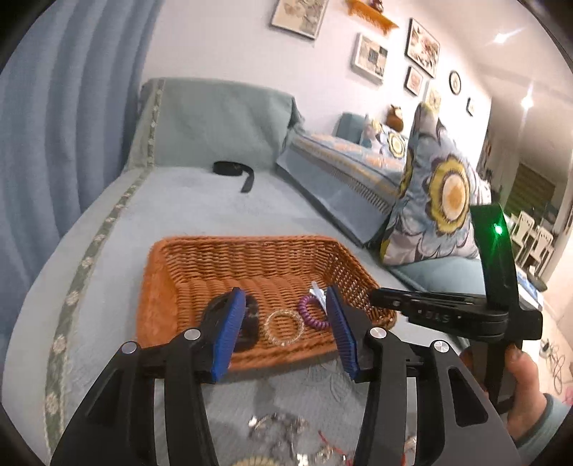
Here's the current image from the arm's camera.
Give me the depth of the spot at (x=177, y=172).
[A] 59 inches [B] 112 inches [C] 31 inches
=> [C]
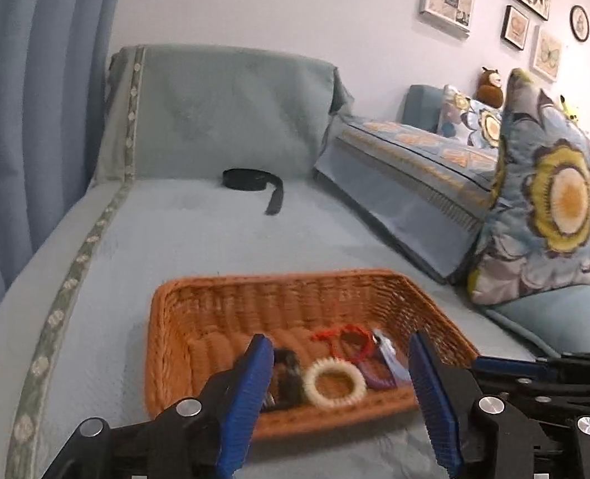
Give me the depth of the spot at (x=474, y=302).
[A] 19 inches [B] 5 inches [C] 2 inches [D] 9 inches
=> [A]
